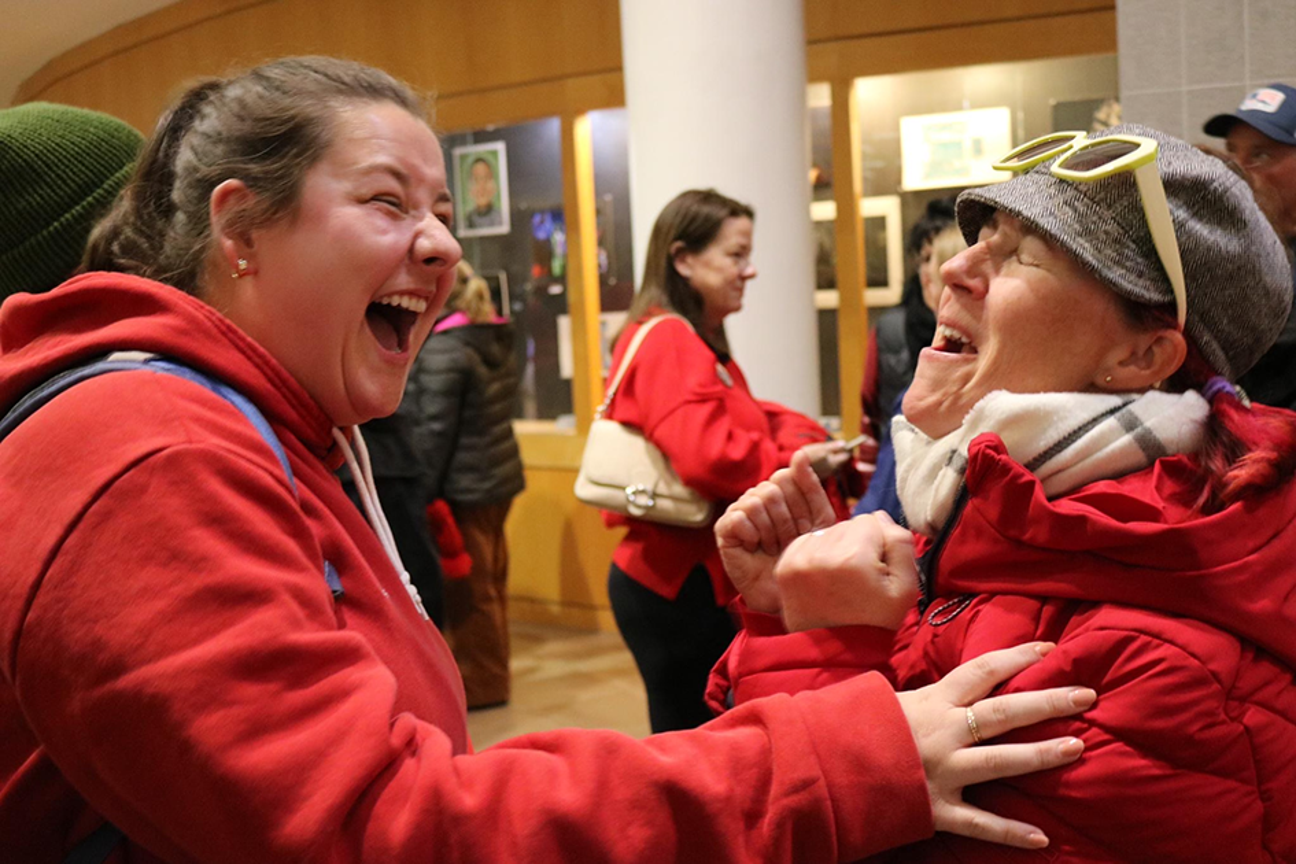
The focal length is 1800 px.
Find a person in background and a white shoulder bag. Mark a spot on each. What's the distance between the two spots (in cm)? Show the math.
Person in background: at (696, 445), depth ~ 334.4 cm
White shoulder bag: at (634, 466), depth ~ 343.3 cm
Offset across the image ~ 12.3 cm
Depth offset = 343.3 - 334.4 = 8.9 cm
Straight-line distance = sqrt(offset across the image**2 + depth offset**2) = sqrt(12.3**2 + 8.9**2) = 15.2 cm
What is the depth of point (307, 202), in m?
2.100
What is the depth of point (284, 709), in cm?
186.5
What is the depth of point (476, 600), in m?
4.792
